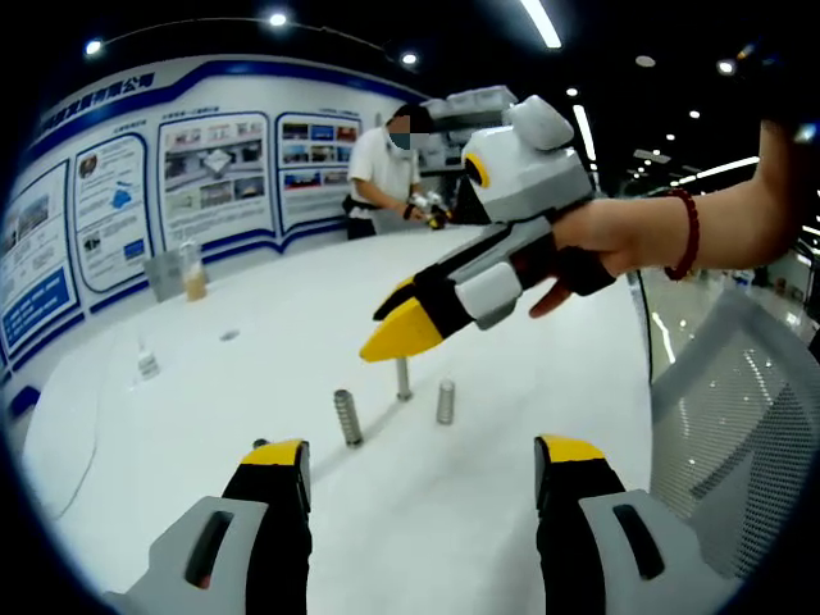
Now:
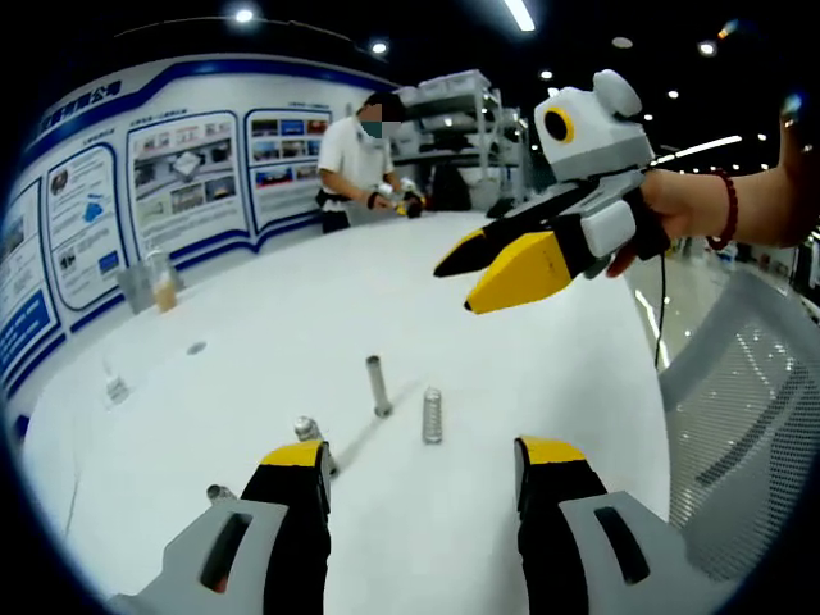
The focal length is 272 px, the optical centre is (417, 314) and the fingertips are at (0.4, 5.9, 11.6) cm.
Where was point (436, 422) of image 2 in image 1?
[449, 408]
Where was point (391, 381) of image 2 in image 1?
[412, 372]
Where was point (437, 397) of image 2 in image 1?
[451, 388]
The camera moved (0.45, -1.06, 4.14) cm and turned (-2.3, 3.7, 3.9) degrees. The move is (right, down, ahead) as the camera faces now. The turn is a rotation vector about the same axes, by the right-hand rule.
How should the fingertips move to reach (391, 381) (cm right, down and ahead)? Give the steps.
In image 1: (412, 372)
Lens distortion: small
With the camera's turn undone = (412, 372) rotated by (2.3, -3.7, -3.9) degrees = (398, 362)
Parallax in y = 362 - 381 = -19 px
Pixels from centre = 362 - 314 = 48 px
Depth = (focal length · move down - pixels from centre · move ahead) / parallax = (272 · (-1.06) - 48 · 4.14) / (-19) = (-288.32 - 198.72) / (-19) = -487.04 / (-19) = 25.6 cm
Right of the camera = (x - centre x) · depth / focal length = (391 - 417) · 25.6 / 272 = -2.4 cm
Down from the camera = (y - centre y) · depth / focal length = (381 - 314) · 25.6 / 272 = 6.3 cm
Offset = (right, down, depth) - fingertips = (-2.4, 6.3, 25.6) - (0.4, 5.9, 11.6) = (-2.8, 0.4, 14.0) cm
Between the fingers? no
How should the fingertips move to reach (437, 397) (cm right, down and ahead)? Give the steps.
In image 1: (451, 388)
Lens distortion: small
With the camera's turn undone = (451, 388) rotated by (2.3, -3.7, -3.9) degrees = (438, 374)
Parallax in y = 374 - 397 = -23 px
Pixels from centre = 374 - 314 = 60 px
Depth = (focal length · move down - pixels from centre · move ahead) / parallax = (272 · (-1.06) - 60 · 4.14) / (-23) = (-288.32 - 248.4) / (-23) = -536.72 / (-23) = 23.3 cm
Right of the camera ≈ 1.8 cm
Down from the camera ≈ 7.4 cm
Offset = (right, down, depth) - fingertips = (1.8, 7.4, 23.3) - (0.4, 5.9, 11.6) = (1.4, 1.5, 11.7) cm
Between the fingers? no
